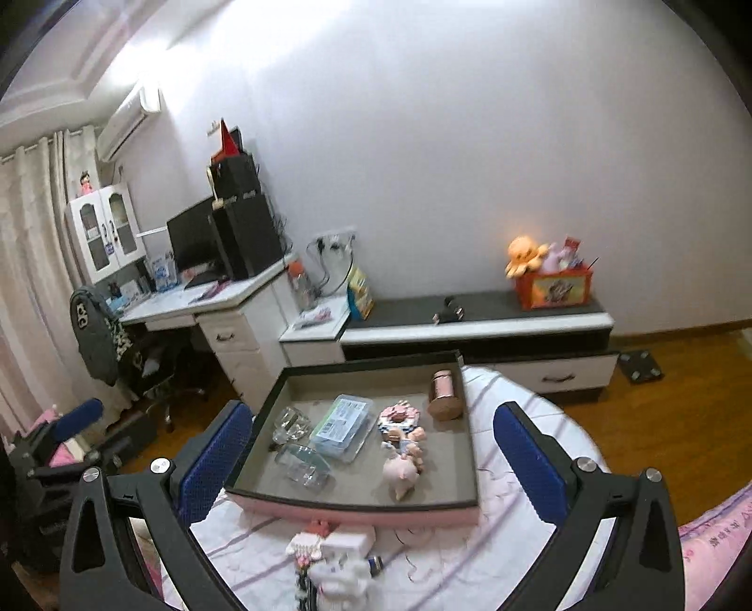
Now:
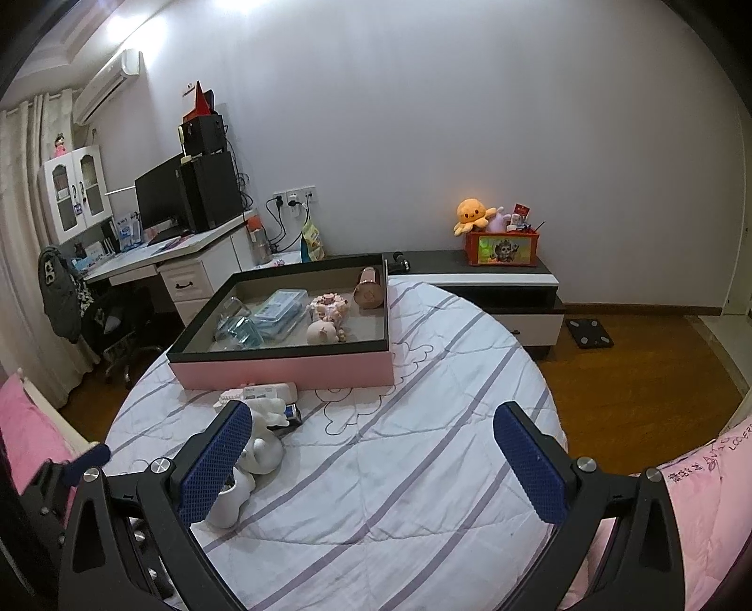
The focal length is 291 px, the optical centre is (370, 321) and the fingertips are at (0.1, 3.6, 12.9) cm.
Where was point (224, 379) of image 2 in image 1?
[292, 515]
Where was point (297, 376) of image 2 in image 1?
[376, 522]
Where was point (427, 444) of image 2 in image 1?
[509, 589]
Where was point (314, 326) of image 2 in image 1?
[391, 466]
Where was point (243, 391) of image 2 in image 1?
[318, 542]
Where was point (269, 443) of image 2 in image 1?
[356, 602]
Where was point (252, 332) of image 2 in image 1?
[318, 465]
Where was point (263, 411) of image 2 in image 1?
[351, 585]
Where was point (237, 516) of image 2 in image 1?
out of view
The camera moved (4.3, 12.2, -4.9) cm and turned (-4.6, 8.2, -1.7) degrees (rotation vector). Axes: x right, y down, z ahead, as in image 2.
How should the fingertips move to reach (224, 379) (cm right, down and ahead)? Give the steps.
Same point in image 1: (292, 515)
Lens distortion: too large to triangulate
Depth by eye ≈ 31.0 cm
Right of the camera ≈ -17.3 cm
Down from the camera ≈ 6.8 cm
From the fingertips = (right, down, depth) − fingertips = (-17.3, 6.8, 31.0) − (0.1, 3.6, 12.9) = (-17.4, 3.2, 18.1) cm
Is that point where the fingertips would close? no
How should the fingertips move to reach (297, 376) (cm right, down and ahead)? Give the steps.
Same point in image 1: (376, 522)
Lens distortion: too large to triangulate
Depth by eye ≈ 30.1 cm
Right of the camera ≈ -7.9 cm
Down from the camera ≈ 5.8 cm
From the fingertips = (right, down, depth) − fingertips = (-7.9, 5.8, 30.1) − (0.1, 3.6, 12.9) = (-8.0, 2.2, 17.2) cm
Is that point where the fingertips would close? no
